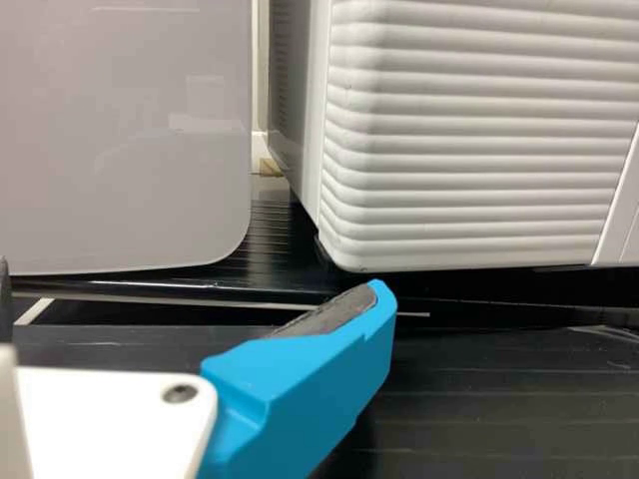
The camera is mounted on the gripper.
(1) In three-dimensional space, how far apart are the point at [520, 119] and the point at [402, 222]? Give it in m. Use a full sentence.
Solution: The distance separating the point at [520, 119] and the point at [402, 222] is roughly 0.08 metres.
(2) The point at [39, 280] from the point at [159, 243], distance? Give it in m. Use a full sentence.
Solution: The direct distance between the point at [39, 280] and the point at [159, 243] works out to 0.08 metres.
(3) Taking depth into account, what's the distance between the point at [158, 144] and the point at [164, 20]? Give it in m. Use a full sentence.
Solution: The actual distance between the point at [158, 144] and the point at [164, 20] is close to 0.06 metres.
